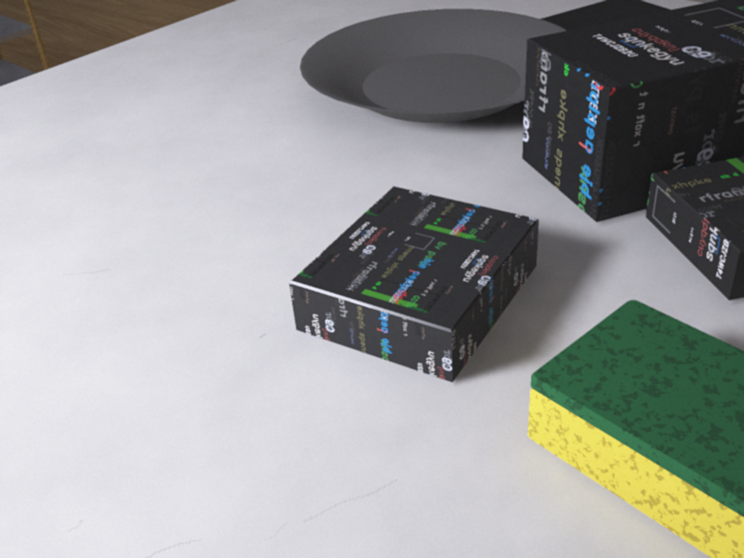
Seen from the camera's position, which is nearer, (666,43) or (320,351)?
(320,351)

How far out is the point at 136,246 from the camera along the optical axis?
432 millimetres

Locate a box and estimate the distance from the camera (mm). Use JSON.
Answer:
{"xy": [417, 280], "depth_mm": 343}

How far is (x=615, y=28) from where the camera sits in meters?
0.44

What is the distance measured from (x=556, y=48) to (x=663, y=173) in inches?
3.31

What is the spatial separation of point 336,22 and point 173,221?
325 millimetres

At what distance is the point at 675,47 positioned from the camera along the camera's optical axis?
1.351ft

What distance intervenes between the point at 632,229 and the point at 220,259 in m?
0.21

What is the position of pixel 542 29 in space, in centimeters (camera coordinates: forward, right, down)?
(59.4, 12.3, -18.0)

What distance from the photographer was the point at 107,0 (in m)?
3.07

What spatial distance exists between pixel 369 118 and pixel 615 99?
0.20 m

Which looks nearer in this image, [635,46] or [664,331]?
[664,331]

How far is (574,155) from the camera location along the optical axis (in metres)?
0.42

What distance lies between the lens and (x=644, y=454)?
25.9 cm

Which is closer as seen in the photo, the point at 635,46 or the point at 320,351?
the point at 320,351

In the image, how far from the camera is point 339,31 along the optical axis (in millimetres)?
612

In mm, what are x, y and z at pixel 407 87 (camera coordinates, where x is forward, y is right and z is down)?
(567, 25, -131)

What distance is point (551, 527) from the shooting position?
272 mm
